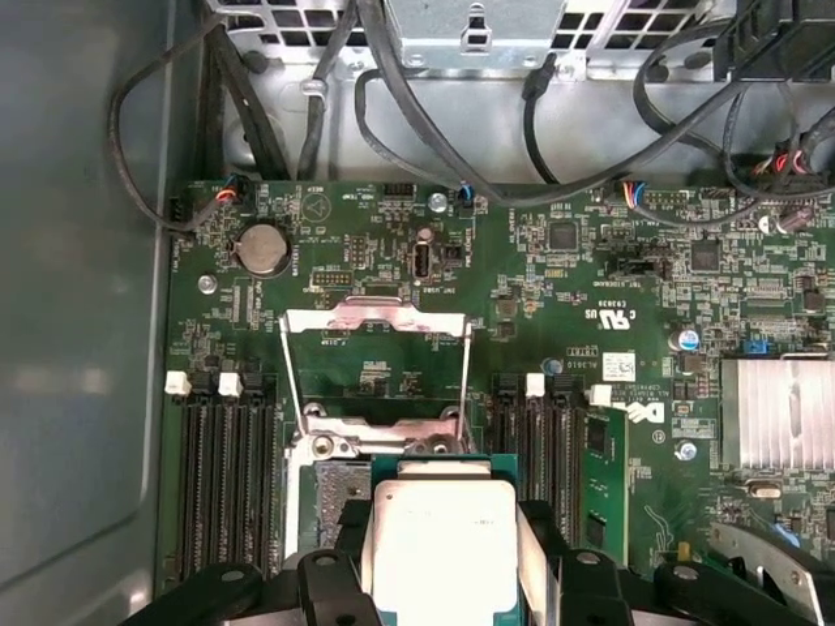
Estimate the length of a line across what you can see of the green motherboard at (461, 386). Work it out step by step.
True span ≈ 22.2 cm
Endpoints: (180, 386), (766, 386)
Apparent span = 766 - 180 = 586 px
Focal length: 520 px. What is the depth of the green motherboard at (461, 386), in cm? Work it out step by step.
Distance from the camera = focal length × true span / apparent span = 520 × 22.2 / 586 = 19.7 cm
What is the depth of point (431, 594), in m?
0.153
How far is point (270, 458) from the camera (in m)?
0.206
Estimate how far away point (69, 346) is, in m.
0.158
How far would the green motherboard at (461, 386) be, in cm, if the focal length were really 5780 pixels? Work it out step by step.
Distance from the camera = focal length × true span / apparent span = 5780 × 22.2 / 586 = 219.0 cm
